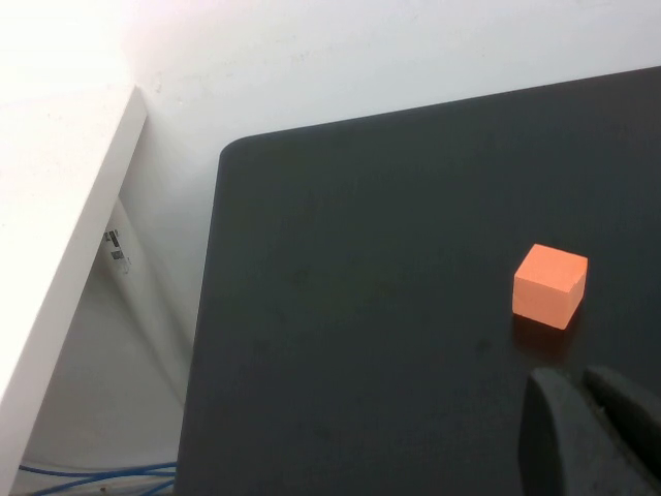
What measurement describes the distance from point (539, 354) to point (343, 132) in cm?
37.1

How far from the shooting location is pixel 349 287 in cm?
51.5

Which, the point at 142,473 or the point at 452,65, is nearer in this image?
the point at 452,65

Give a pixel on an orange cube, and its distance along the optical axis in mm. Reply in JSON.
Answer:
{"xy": [549, 284], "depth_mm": 432}

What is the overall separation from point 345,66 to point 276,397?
413 mm

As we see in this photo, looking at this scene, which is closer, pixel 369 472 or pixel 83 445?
pixel 369 472

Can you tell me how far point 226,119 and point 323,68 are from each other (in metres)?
0.13

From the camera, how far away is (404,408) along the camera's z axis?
16.47 inches

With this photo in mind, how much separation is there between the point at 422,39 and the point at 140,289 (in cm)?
46.7

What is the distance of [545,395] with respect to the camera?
10.3 cm

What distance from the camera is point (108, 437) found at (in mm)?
1188

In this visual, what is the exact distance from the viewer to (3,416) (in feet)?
1.17

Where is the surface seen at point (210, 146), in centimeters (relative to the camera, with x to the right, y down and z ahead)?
(-14.9, -13.3, 76.6)

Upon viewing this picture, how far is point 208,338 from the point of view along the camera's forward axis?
49.4 cm

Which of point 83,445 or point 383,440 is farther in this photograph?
point 83,445

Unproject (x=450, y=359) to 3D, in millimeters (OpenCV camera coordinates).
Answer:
(83, 74, 444)

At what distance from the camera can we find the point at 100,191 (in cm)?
55.7

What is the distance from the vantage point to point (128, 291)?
817mm
